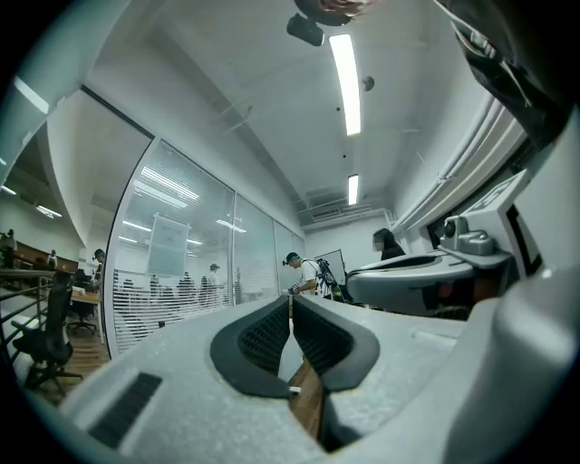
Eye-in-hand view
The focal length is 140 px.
So how far is the spot at (316, 128) from the spot at (304, 218)? Answer in m.
=> Around 2.88 m.
What's the camera's distance to the spot at (230, 108)? Answer in m.
=> 1.26 m from the camera.
Which is at a greater distance from the camera, the spot at (304, 114) or the spot at (323, 255)?
=> The spot at (323, 255) lies farther out.
Give me the depth of the spot at (316, 128). Answer in m.
=> I'd say 1.94 m.
I'd like the distance from the camera to the spot at (191, 189). Answer in m.
=> Estimated at 1.11 m.
Between the spot at (359, 152) and the spot at (304, 218), which is nearer the lens?
=> The spot at (359, 152).
